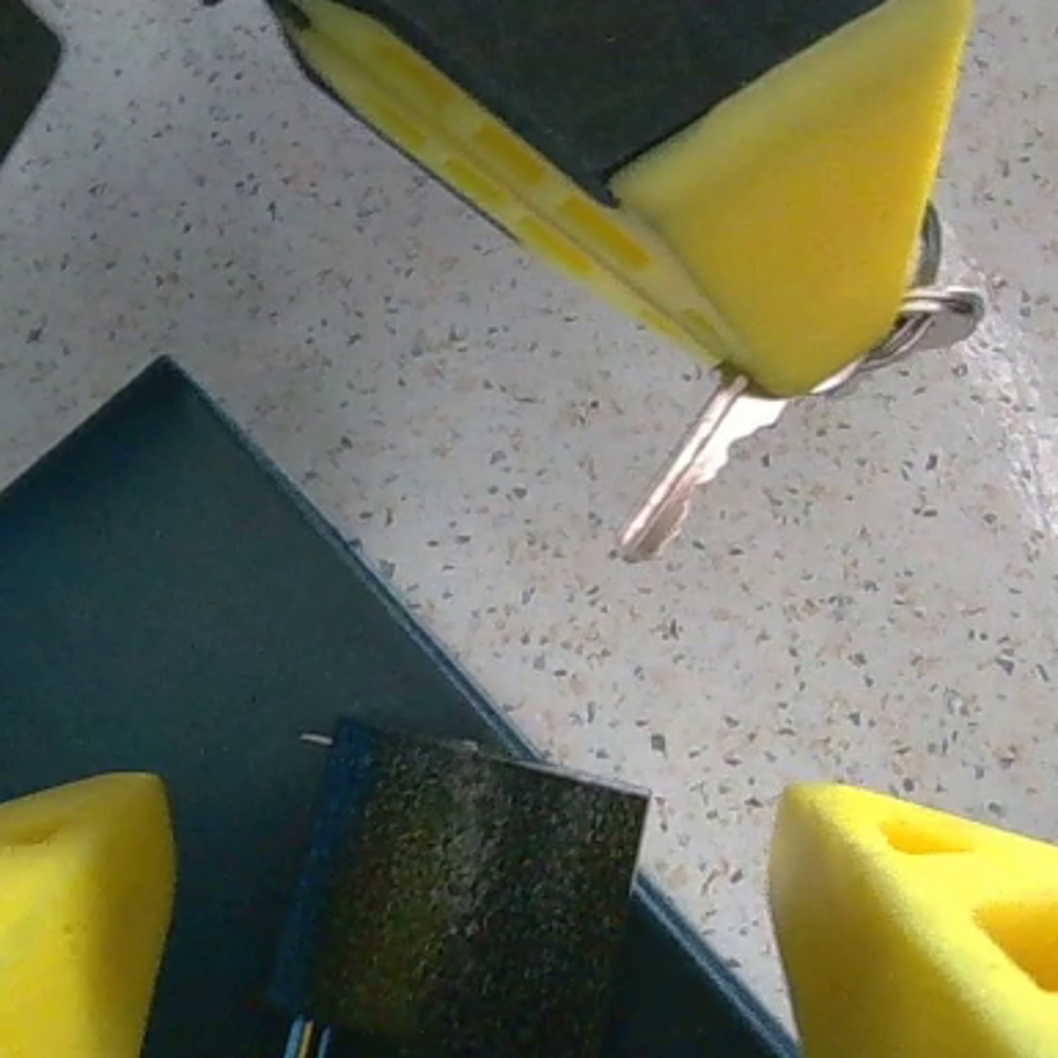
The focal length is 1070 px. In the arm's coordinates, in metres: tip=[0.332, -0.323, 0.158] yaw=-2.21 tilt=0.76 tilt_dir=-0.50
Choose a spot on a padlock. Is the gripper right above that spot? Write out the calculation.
Padlock: pixel (468, 897)
Going straight down, the gripper lands at: (468, 841)
Offset right in the picture ≈ 0.000 m
Offset up in the picture ≈ -0.004 m
Picture right, in the arm's axes = (cos(yaw), sin(yaw)) = (cos(-2.21), sin(-2.21)) = (-0.597, -0.803)
Picture up, in the arm's axes = (-sin(yaw), cos(yaw)) = (0.803, -0.597)
Move = offset right · picture right + offset up · picture up = 0.000 · (-0.597, -0.803) + (-0.004) · (0.803, -0.597) = (-0.003, 0.002) m
Target = tip + move = (0.332, -0.323) + (-0.003, 0.002) = (0.329, -0.321) m
Length of the move = √((-0.003)² + 0.002²) = 0.004 m
Lined up (within 0.02 m)? 0.004 < 0.02, so yes
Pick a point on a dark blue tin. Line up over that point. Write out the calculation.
Dark blue tin: pixel (100, 616)
Going straight down, the gripper lands at: (468, 841)
Offset right in the picture ≈ -0.045 m
Offset up in the picture ≈ 0.023 m
Picture right, in the arm's axes = (cos(yaw), sin(yaw)) = (cos(-2.21), sin(-2.21)) = (-0.597, -0.803)
Picture up, in the arm's axes = (-sin(yaw), cos(yaw)) = (0.803, -0.597)
Move = offset right · picture right + offset up · picture up = -0.045 · (-0.597, -0.803) + 0.023 · (0.803, -0.597) = (0.045, 0.022) m
Target = tip + move = (0.332, -0.323) + (0.045, 0.022) = (0.377, -0.301) m
Length of the move = √(0.045² + 0.022²) = 0.050 m
Lined up before the move (within 0.02 m)? 0.050 ≥ 0.02, so no
